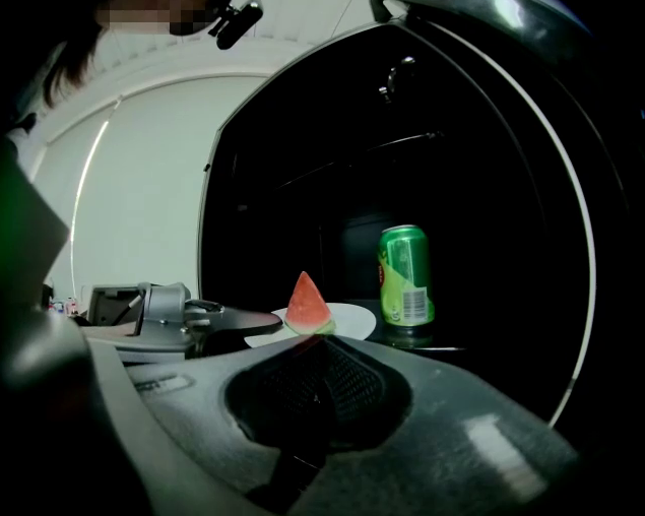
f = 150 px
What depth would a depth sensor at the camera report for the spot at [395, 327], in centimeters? 15.1 centimetres.
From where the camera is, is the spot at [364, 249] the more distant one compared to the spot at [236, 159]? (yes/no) Yes.
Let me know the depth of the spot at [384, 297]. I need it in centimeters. 16.6 centimetres.
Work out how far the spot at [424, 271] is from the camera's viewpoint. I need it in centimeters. 14.3 centimetres.
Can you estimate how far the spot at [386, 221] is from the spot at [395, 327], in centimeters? 26.7 centimetres.
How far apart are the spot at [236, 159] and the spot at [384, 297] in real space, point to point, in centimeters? 32.5 centimetres.
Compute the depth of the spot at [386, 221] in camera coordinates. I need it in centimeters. 34.9 centimetres.
